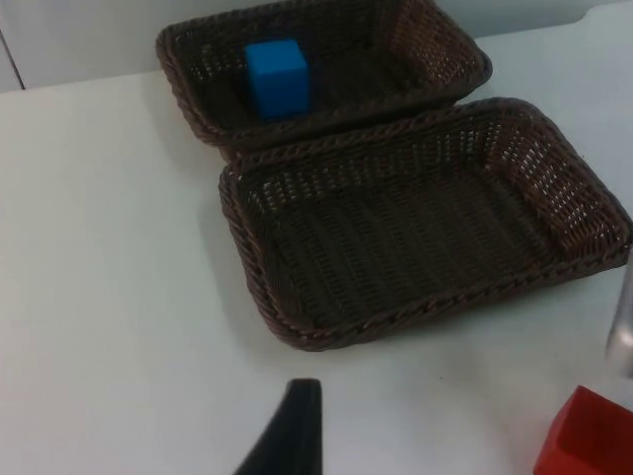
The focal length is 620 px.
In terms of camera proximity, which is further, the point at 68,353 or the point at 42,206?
the point at 42,206

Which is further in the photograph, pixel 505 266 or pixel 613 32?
pixel 613 32

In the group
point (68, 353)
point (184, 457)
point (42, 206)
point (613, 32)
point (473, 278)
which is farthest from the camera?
point (613, 32)

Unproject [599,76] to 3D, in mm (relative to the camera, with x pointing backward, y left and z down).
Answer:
(-704, -315, -179)

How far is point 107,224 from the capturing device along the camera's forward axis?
1.807 ft

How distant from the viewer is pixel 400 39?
69.1 centimetres

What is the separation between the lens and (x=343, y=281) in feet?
1.628

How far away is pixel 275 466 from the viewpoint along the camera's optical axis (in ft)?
0.264

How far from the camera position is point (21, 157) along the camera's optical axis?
1.980 ft

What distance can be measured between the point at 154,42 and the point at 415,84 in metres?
0.280

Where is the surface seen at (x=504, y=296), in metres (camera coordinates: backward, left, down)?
(-0.445, -0.134, 0.042)

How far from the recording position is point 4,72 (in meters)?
0.647

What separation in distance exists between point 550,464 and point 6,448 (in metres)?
0.357

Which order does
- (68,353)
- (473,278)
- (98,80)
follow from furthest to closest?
(98,80), (473,278), (68,353)

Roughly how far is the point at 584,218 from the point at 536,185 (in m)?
0.060

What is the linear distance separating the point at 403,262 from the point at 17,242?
0.328 metres

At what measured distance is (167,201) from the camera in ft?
1.871

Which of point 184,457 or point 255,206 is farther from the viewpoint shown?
point 255,206

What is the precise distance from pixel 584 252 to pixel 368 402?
0.211 m

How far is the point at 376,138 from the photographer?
537 millimetres

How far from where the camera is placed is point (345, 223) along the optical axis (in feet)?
1.761

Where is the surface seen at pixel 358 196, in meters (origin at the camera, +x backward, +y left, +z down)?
(-0.557, -0.038, -0.037)

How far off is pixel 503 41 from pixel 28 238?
0.562 m
